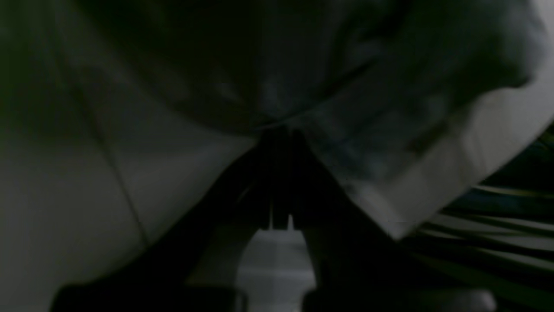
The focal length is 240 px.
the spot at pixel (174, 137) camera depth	0.10 metres
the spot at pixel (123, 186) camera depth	0.09 metres
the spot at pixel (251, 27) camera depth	0.11 metres
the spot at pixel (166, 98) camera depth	0.10 metres
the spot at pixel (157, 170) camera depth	0.10 metres
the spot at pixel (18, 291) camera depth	0.08 metres
